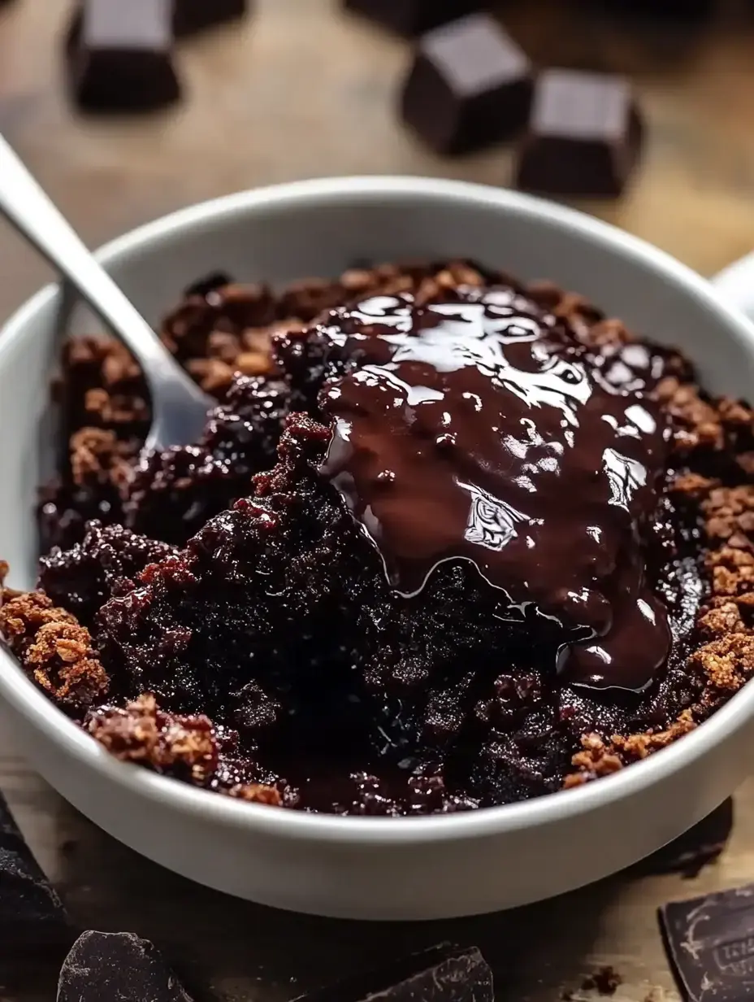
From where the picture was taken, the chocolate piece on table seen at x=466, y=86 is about 38.3 cm away.
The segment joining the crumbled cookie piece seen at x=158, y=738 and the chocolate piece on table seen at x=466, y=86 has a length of 18.2 cm.
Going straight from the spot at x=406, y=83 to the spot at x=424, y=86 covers 0.7 cm.
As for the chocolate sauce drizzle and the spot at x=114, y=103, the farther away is the spot at x=114, y=103.
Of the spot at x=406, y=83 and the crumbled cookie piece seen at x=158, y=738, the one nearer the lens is the crumbled cookie piece seen at x=158, y=738.
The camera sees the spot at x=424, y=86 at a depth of 39.2 cm.
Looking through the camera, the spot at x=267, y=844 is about 24.3 cm away.
